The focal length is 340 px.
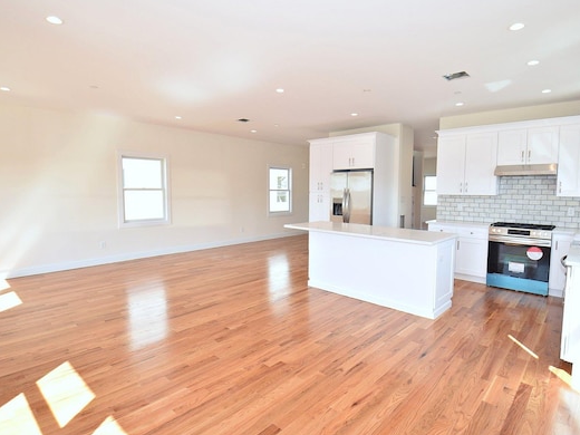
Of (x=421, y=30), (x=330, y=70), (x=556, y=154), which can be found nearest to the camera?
(x=421, y=30)

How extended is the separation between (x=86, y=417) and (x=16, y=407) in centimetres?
52

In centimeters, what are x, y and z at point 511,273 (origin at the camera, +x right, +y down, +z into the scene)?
(302, 77, 449)

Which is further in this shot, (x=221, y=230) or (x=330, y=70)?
(x=221, y=230)

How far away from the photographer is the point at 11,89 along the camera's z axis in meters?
4.43

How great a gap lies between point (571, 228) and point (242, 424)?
4.98 m

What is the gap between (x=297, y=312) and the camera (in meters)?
3.81

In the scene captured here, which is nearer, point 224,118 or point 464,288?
point 464,288

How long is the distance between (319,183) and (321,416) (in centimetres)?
522

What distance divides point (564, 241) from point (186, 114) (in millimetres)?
5854

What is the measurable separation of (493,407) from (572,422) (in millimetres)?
424

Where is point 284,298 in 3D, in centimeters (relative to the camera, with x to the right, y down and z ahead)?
(-6, 103, 432)

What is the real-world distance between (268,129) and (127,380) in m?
5.64

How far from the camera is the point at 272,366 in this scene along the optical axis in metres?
2.68

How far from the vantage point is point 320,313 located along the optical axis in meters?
3.76

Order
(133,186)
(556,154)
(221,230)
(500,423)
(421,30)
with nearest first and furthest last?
(500,423)
(421,30)
(556,154)
(133,186)
(221,230)

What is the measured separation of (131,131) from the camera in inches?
257

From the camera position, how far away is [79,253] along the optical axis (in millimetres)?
6067

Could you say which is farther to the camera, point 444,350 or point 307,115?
point 307,115

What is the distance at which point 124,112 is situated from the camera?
18.8 feet

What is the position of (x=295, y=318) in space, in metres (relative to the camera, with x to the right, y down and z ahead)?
(0.06, 1.09, 3.65)

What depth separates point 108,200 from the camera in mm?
6353

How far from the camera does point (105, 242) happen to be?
636cm
